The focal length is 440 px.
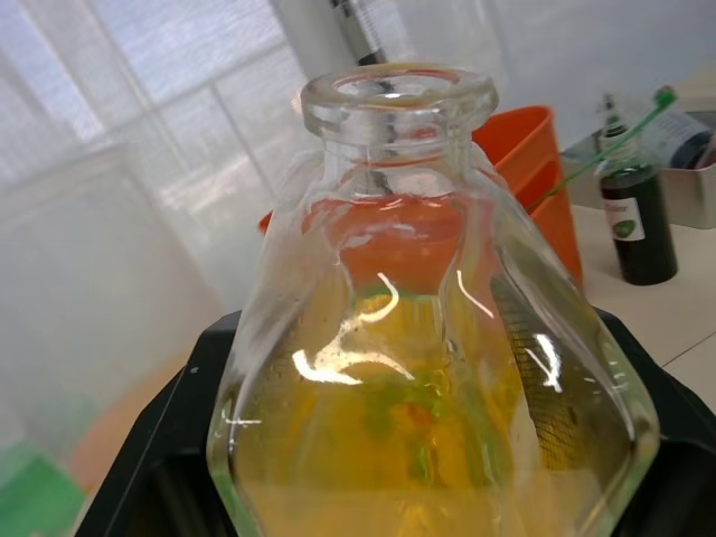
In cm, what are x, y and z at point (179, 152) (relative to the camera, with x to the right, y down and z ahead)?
(-23.0, -15.4, 59.0)

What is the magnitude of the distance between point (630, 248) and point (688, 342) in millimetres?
82

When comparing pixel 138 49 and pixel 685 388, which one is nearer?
pixel 685 388

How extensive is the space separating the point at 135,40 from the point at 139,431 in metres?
0.611

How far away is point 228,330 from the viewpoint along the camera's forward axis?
0.239 feet

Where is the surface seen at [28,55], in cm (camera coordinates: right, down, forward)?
(-36.8, -24.3, 50.2)

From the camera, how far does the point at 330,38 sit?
2.068ft

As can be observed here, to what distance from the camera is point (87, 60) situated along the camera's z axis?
20.72 inches

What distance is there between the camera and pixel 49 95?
0.517 meters

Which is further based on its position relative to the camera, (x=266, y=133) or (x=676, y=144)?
(x=266, y=133)

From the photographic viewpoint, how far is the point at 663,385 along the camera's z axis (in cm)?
6.6

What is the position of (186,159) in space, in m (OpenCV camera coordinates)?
(-0.223, -0.146, 0.595)

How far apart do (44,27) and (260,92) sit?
247mm

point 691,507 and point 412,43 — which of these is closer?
point 691,507

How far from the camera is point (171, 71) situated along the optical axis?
560 millimetres

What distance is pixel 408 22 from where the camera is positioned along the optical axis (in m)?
0.664

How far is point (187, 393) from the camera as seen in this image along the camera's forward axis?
0.211 ft

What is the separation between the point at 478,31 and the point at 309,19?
267 millimetres

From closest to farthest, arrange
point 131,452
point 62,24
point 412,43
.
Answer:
point 131,452 → point 62,24 → point 412,43

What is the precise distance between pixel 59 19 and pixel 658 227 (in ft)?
2.106

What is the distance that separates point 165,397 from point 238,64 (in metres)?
0.605

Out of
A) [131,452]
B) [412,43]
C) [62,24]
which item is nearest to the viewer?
[131,452]

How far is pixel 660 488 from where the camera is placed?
0.203 ft
